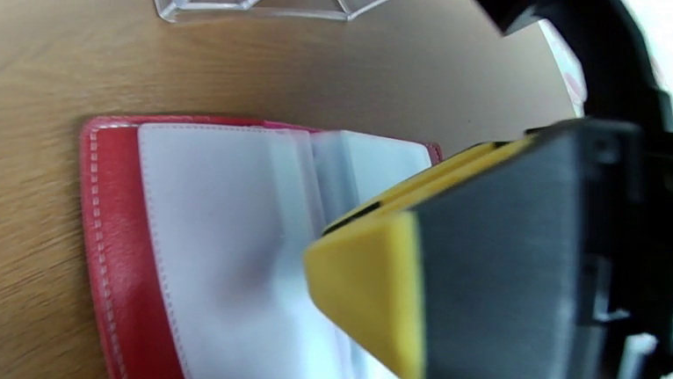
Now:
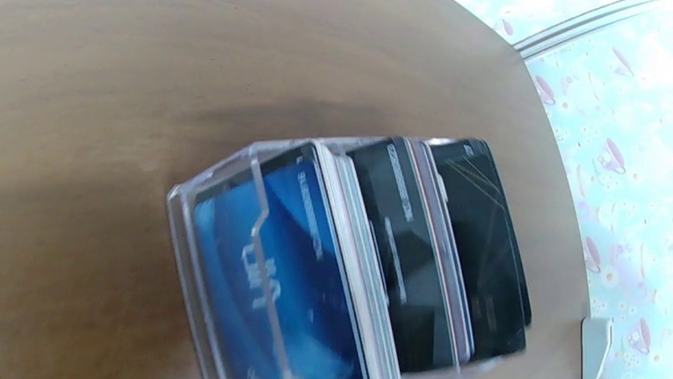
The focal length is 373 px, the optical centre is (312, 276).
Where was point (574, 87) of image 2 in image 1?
out of view
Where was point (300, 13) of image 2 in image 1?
out of view
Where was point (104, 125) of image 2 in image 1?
out of view
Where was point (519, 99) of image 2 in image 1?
out of view
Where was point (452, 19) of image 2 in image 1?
out of view
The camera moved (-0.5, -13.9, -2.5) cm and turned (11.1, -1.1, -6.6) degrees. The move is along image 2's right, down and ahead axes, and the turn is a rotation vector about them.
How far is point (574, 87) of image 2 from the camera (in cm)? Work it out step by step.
In image 1: out of view, so can't triangulate
Estimated depth ≈ 46.3 cm
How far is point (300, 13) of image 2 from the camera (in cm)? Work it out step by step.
In image 1: out of view, so can't triangulate
Estimated depth ≈ 18.7 cm
